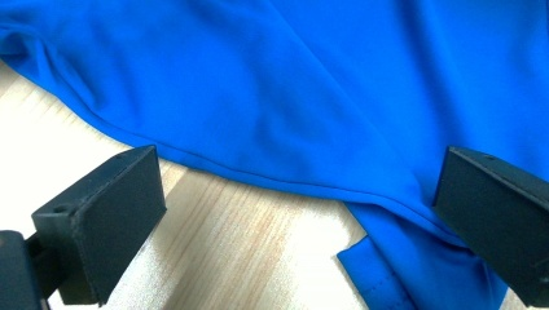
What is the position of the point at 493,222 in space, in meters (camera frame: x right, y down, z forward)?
(0.055, 0.017, 0.070)

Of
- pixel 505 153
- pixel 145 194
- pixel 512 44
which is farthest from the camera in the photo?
pixel 512 44

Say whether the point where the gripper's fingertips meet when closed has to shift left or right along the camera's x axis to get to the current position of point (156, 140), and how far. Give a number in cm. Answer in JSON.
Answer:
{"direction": "left", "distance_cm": 5.7}

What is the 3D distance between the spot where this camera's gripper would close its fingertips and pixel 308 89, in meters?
0.03

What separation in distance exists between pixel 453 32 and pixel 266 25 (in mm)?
91

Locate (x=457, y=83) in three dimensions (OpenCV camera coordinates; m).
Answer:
(0.077, -0.030, 0.117)

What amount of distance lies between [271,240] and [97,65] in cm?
11.7

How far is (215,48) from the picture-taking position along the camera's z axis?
139mm

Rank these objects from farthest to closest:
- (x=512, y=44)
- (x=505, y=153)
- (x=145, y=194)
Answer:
(x=512, y=44) > (x=505, y=153) > (x=145, y=194)

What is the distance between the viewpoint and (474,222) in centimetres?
7.6

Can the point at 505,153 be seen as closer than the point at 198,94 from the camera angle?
Yes

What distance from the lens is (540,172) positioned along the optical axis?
10.2 cm

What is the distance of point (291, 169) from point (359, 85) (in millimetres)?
52

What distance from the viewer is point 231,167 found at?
0.11 m

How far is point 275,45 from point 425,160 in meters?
0.08

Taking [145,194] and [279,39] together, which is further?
[279,39]

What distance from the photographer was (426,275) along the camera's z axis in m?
0.09

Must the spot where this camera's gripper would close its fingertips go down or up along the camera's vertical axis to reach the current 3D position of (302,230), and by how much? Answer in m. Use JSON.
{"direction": "down", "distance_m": 0.031}

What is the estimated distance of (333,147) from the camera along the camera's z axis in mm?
105

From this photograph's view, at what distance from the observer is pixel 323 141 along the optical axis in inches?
4.21

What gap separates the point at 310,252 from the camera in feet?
0.39

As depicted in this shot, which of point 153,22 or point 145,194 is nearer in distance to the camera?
point 145,194

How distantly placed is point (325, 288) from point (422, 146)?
0.07 metres

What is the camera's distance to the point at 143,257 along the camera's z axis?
0.12 meters

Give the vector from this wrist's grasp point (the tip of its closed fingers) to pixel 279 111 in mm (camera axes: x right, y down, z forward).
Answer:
(-8, -20, 3)

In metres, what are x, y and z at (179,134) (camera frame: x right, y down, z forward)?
(-0.038, -0.008, 0.113)

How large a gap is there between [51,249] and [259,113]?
0.262 ft
